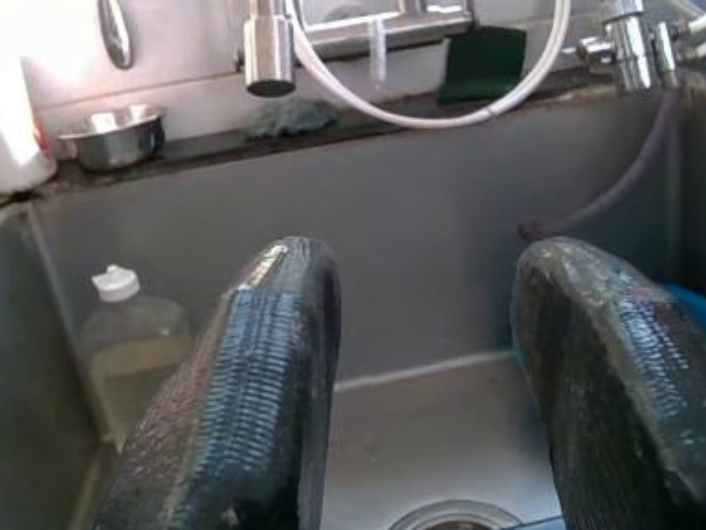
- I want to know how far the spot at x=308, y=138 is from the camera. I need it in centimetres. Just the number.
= 56
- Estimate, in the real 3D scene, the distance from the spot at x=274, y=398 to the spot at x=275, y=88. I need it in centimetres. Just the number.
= 30
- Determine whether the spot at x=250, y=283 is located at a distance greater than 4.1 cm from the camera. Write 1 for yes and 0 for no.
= 1
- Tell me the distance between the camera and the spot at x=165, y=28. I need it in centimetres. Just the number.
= 58
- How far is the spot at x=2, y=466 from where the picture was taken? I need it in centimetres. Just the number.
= 45
